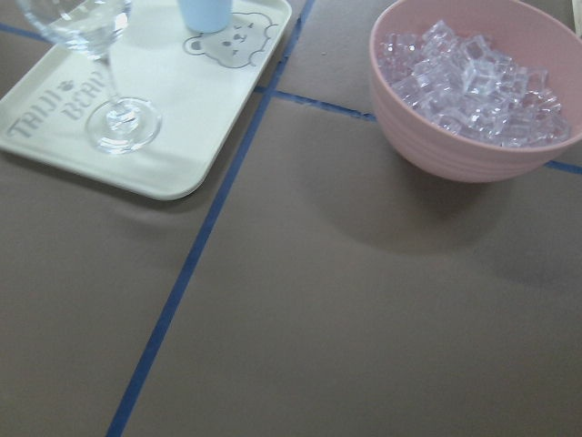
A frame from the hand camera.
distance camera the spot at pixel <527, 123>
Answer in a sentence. The depth is 378 mm.
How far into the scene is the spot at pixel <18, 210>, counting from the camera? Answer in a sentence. It's about 366 mm away.
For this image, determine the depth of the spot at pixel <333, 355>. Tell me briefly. 320 mm.
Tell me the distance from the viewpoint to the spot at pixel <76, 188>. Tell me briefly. Roughly 381 mm from the viewpoint.
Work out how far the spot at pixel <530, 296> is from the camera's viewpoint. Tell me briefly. Approximately 354 mm.
